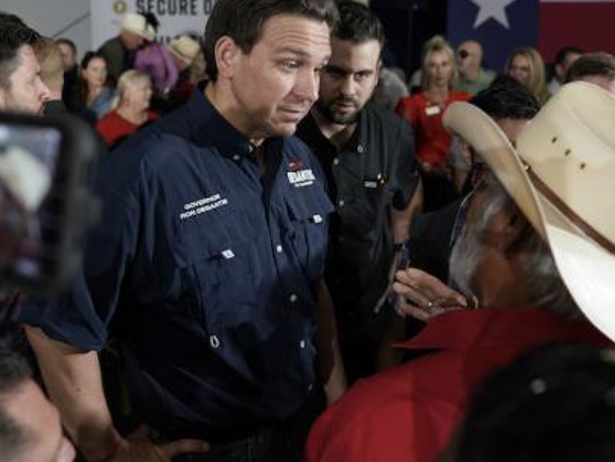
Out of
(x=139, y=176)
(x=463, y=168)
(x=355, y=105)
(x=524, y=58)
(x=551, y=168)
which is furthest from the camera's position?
(x=524, y=58)

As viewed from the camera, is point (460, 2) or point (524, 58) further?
point (460, 2)

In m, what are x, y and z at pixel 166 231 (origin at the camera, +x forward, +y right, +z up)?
(1.41, -0.30, 0.00)

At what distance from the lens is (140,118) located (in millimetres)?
4045

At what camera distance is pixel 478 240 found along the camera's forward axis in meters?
1.10

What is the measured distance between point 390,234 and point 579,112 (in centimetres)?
155

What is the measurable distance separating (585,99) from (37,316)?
1.12m

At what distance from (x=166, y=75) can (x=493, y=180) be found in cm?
502

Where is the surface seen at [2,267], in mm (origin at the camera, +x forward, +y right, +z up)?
(540, -248, -30)

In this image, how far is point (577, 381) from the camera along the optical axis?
522 mm

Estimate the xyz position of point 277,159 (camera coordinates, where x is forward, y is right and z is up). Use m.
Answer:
(1.68, -0.08, 0.18)

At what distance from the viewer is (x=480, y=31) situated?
629cm

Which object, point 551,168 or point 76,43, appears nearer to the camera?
point 551,168

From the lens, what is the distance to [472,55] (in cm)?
521

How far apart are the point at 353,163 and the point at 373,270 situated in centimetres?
42

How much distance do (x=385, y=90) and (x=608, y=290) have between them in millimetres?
4203

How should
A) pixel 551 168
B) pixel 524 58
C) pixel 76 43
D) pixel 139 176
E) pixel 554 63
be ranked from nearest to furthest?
1. pixel 551 168
2. pixel 139 176
3. pixel 524 58
4. pixel 554 63
5. pixel 76 43

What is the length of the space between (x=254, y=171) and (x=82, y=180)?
107 centimetres

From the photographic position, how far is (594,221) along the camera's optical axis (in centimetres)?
105

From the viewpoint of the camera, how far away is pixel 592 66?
2.88m

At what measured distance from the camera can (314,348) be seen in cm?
175

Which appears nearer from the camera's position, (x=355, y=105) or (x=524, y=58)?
(x=355, y=105)

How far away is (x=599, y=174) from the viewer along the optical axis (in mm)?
1064
